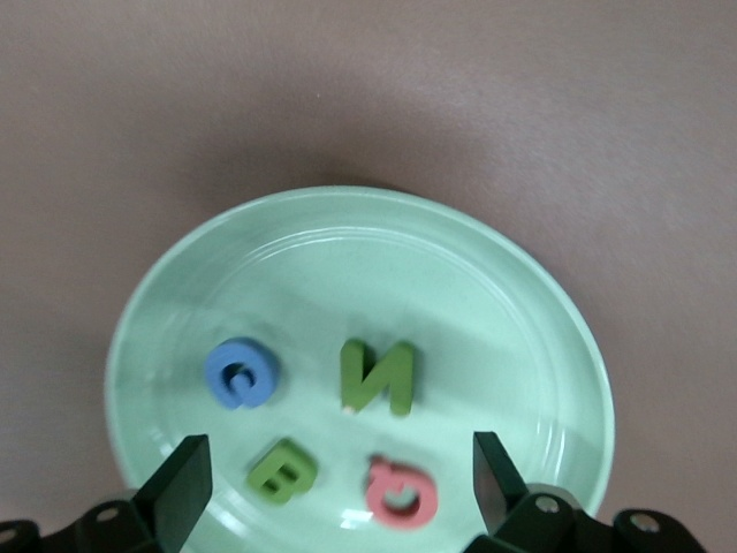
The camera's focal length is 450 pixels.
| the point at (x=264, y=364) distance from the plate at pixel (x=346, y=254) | 59 mm |
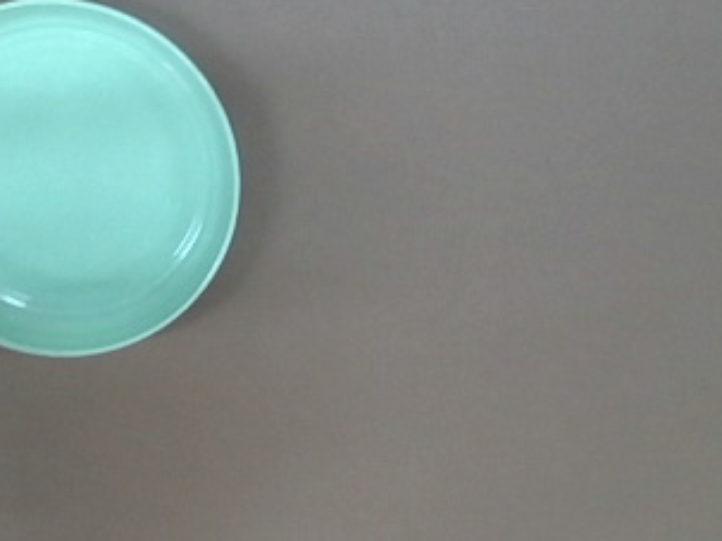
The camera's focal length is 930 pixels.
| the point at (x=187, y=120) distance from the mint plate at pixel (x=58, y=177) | 80 mm |
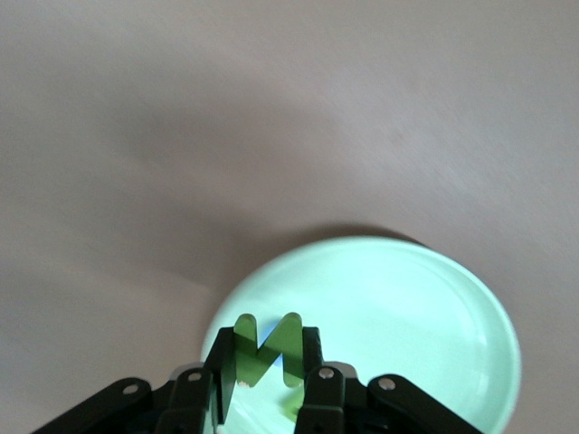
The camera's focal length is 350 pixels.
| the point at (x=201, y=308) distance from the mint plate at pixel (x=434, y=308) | 157 mm |
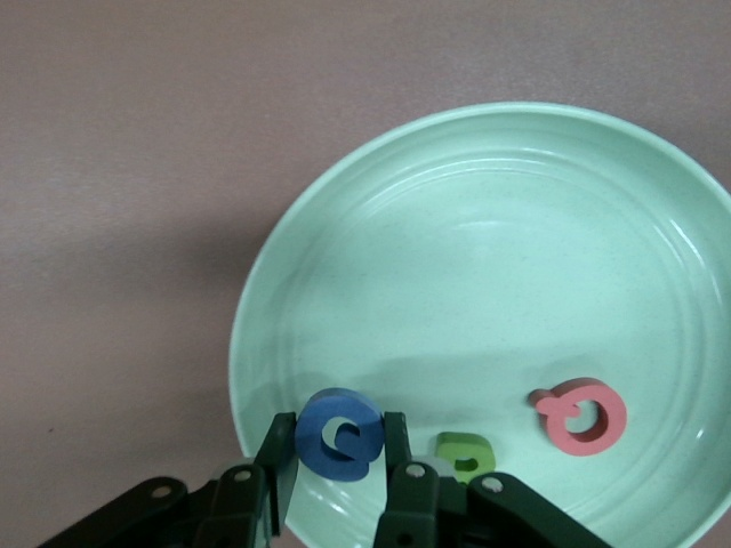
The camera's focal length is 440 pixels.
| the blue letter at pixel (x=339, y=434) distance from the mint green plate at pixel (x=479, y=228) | 92 mm |
